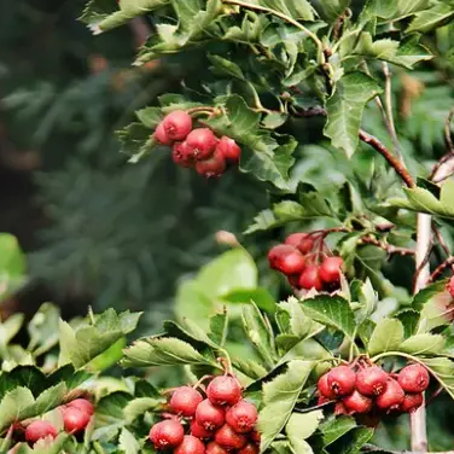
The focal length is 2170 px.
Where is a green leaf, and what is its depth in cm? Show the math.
Location: (348, 110)
Edge pixels: (338, 149), (359, 71)
Span in pixels = √((359 − 338)² + (149 − 71)²) = 81 px
Real span ≈ 5.4 cm
Depth = focal length × real span / span in pixels = 2170 × 5.4 / 81 = 144.7 cm
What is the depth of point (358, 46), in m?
1.466
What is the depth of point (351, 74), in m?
1.463
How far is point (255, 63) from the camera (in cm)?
154.1
